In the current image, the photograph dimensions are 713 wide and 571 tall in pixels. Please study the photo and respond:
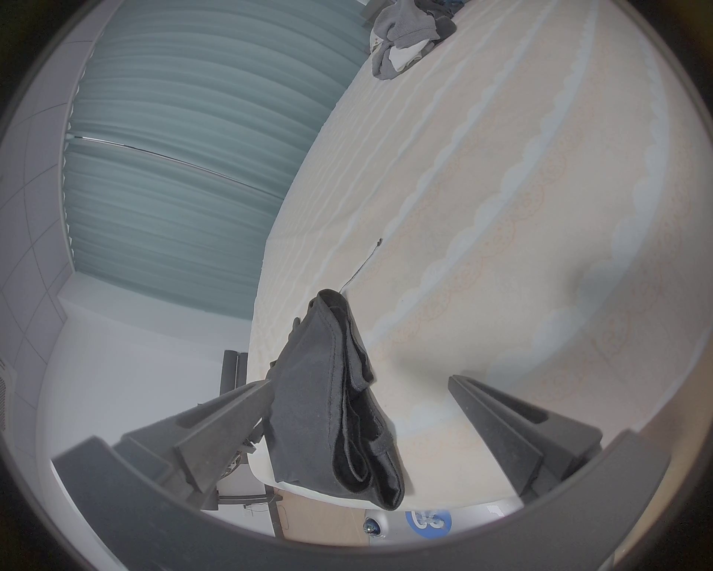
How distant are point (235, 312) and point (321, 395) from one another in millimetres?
2448

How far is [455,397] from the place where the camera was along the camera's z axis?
0.081m

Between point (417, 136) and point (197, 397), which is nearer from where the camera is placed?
point (417, 136)

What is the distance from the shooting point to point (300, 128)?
111.9 cm

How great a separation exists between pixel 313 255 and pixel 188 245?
1845 mm

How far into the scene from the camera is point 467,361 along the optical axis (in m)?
0.096

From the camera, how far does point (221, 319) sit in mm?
2047

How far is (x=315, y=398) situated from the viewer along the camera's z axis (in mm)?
180

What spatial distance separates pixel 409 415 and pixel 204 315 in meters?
2.610

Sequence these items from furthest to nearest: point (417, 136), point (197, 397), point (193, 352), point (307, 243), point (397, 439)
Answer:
point (193, 352) > point (197, 397) > point (307, 243) > point (417, 136) > point (397, 439)

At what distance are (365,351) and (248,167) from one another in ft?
5.329

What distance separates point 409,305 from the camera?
5.55 inches

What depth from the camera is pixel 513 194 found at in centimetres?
9.1

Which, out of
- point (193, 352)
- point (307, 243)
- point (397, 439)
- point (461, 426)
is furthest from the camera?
point (193, 352)

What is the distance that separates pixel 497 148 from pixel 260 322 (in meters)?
0.763

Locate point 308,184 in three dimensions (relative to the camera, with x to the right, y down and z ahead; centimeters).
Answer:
(-16.0, -34.4, 60.0)

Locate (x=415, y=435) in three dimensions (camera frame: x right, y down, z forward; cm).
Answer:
(3.9, 9.8, 10.4)

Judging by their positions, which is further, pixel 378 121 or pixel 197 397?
pixel 197 397

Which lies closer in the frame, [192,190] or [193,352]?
[192,190]

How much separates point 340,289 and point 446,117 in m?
0.225

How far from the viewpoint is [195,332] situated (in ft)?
5.703

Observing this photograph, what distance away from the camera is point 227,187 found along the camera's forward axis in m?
1.239

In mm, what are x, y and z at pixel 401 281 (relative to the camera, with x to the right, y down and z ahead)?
(37, -3, 153)
